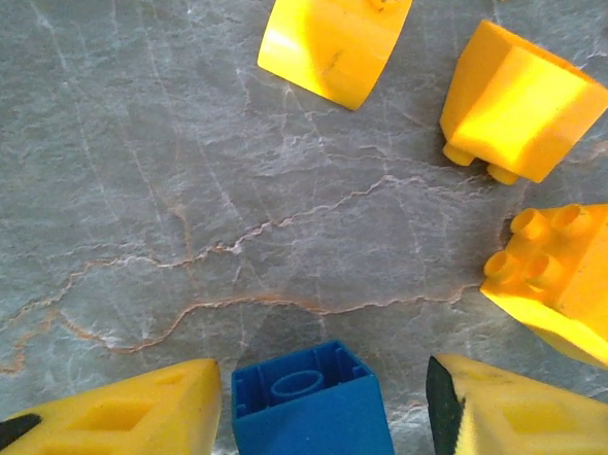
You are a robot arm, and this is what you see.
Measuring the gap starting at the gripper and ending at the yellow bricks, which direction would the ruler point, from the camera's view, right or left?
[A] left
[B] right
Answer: B
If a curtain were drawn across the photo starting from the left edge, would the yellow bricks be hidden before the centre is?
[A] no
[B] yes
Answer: A
